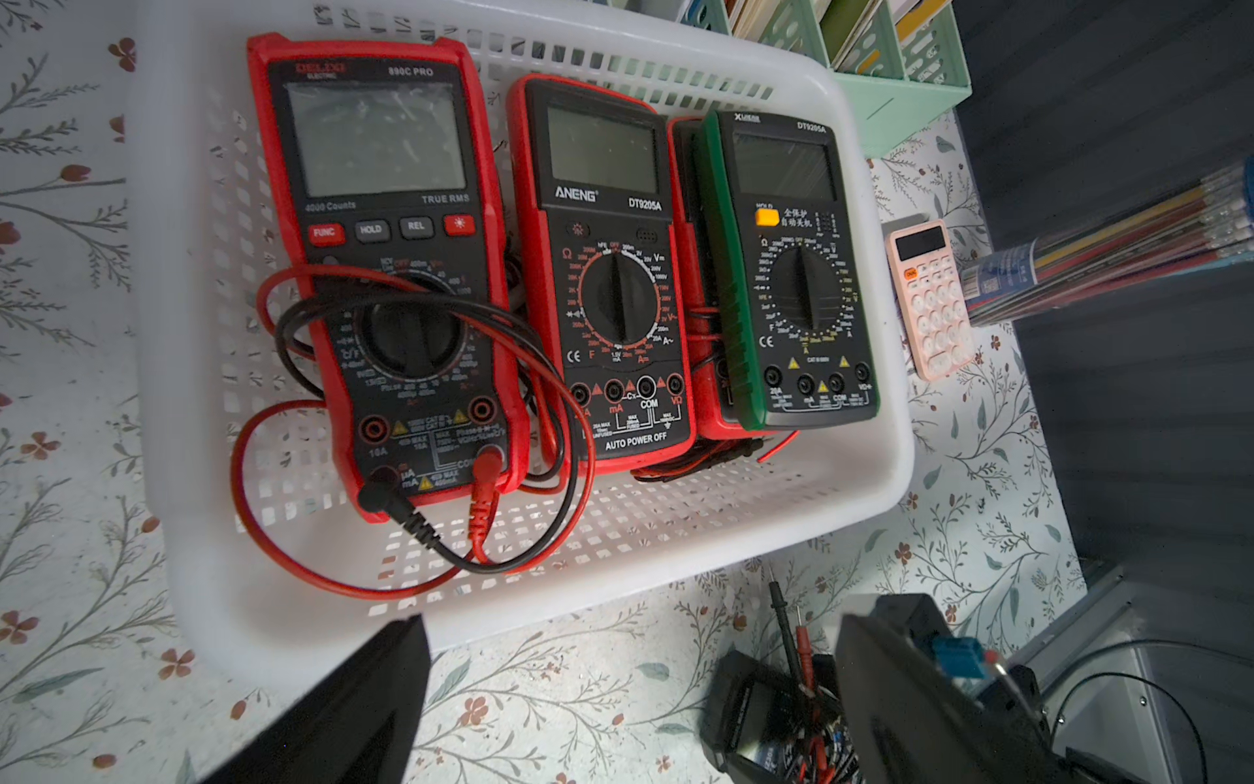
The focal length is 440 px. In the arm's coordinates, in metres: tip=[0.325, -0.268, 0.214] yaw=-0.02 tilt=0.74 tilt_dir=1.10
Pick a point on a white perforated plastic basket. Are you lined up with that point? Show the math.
White perforated plastic basket: at (268, 627)
Where the gripper would land if it went straight down: (539, 560)
Error right in the picture ≈ -0.093 m
Error up in the picture ≈ -0.015 m
Picture right, in the arm's axes = (cos(yaw), sin(yaw)) = (cos(-0.02), sin(-0.02)) = (1.000, -0.020)
Picture up, in the arm's axes = (-sin(yaw), cos(yaw)) = (0.020, 1.000)
Move = error right · picture right + error up · picture up = -0.093 · (1.000, -0.020) + (-0.015) · (0.020, 1.000) = (-0.093, -0.013) m
New position = tip + move = (0.325, -0.268) + (-0.093, -0.013) = (0.232, -0.281) m
Length of the move = √((-0.093)² + (-0.013)²) = 0.094 m
Lined up (within 0.02 m)? 0.094 ≥ 0.02, so no
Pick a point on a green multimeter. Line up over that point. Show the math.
Green multimeter: at (768, 161)
Where the gripper would land if it went straight down: (539, 560)
Error right in the picture ≈ 0.119 m
Error up in the picture ≈ 0.196 m
Picture right, in the arm's axes = (cos(yaw), sin(yaw)) = (cos(-0.02), sin(-0.02)) = (1.000, -0.020)
Picture up, in the arm's axes = (-sin(yaw), cos(yaw)) = (0.020, 1.000)
Move = error right · picture right + error up · picture up = 0.119 · (1.000, -0.020) + 0.196 · (0.020, 1.000) = (0.123, 0.194) m
New position = tip + move = (0.325, -0.268) + (0.123, 0.194) = (0.448, -0.074) m
Length of the move = √(0.123² + 0.194²) = 0.230 m
Already lined up (within 0.02 m)? 0.230 ≥ 0.02, so no
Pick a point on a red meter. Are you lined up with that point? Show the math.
Red meter: at (590, 156)
Where the gripper would land if it went straight down: (539, 560)
Error right in the picture ≈ 0.019 m
Error up in the picture ≈ 0.182 m
Picture right, in the arm's axes = (cos(yaw), sin(yaw)) = (cos(-0.02), sin(-0.02)) = (1.000, -0.020)
Picture up, in the arm's axes = (-sin(yaw), cos(yaw)) = (0.020, 1.000)
Move = error right · picture right + error up · picture up = 0.019 · (1.000, -0.020) + 0.182 · (0.020, 1.000) = (0.023, 0.182) m
New position = tip + move = (0.325, -0.268) + (0.023, 0.182) = (0.348, -0.086) m
Length of the move = √(0.023² + 0.182²) = 0.183 m
Lined up (within 0.02 m)? 0.183 ≥ 0.02, so no
